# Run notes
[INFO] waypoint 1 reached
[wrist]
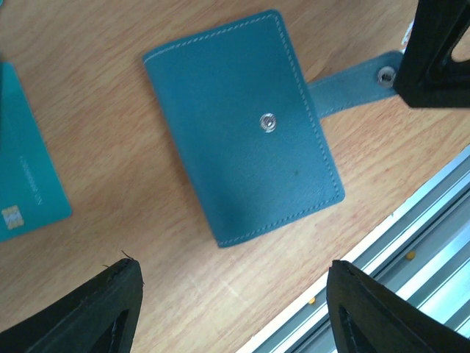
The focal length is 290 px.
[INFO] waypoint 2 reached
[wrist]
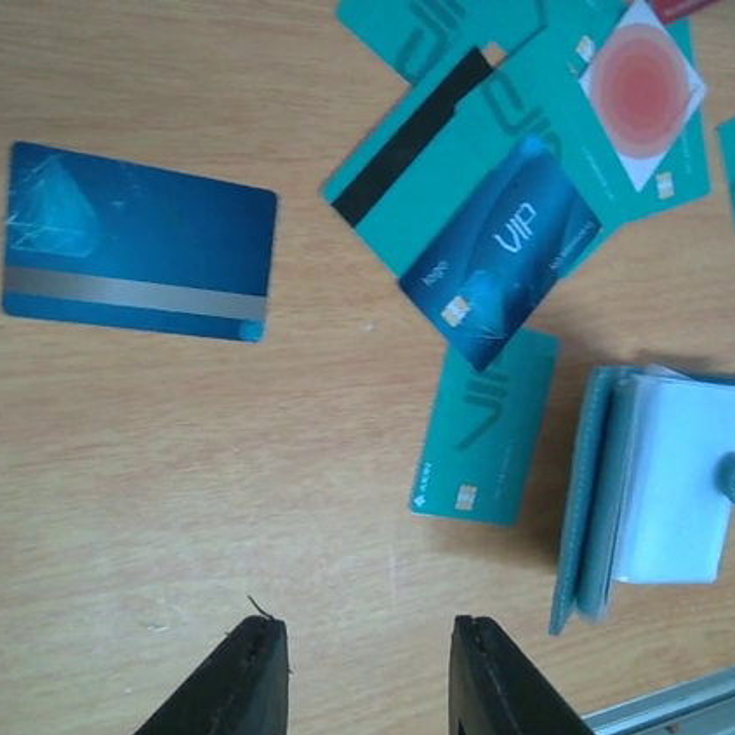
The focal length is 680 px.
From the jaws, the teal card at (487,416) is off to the right as seen in the photo.
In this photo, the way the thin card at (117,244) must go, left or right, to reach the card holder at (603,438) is right.
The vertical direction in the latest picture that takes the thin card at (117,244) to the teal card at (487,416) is down.
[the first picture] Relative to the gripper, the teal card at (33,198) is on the left.
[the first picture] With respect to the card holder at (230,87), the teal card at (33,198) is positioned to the left in the frame.
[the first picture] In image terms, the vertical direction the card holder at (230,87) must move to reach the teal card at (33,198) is down.
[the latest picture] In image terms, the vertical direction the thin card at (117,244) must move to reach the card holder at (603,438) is down.
